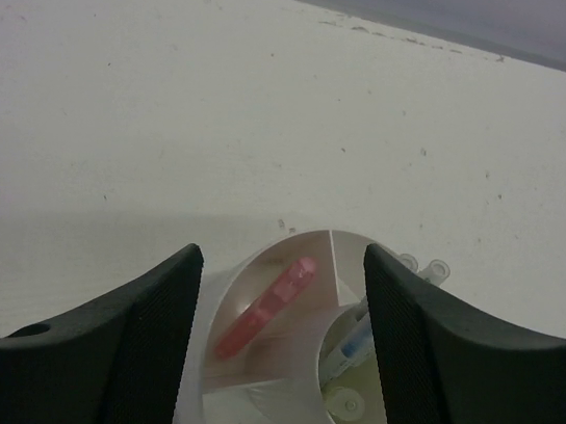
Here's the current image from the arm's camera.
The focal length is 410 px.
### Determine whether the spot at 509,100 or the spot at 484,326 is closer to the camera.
spot at 484,326

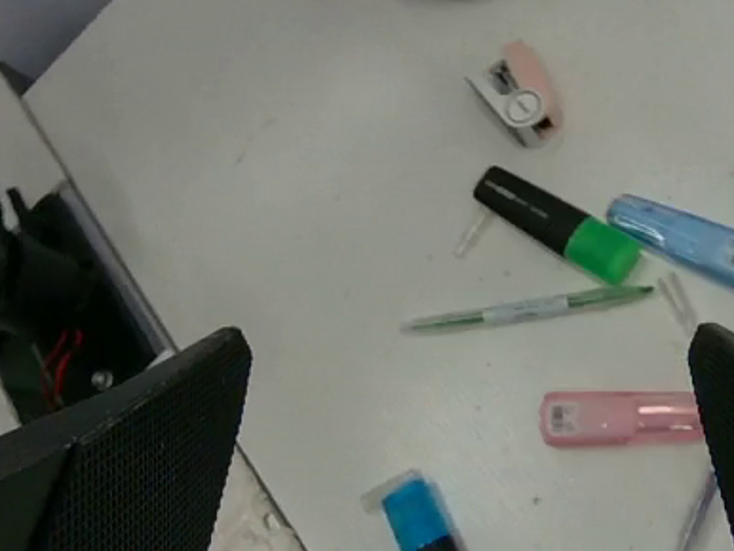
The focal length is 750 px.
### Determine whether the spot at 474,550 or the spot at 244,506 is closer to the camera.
spot at 474,550

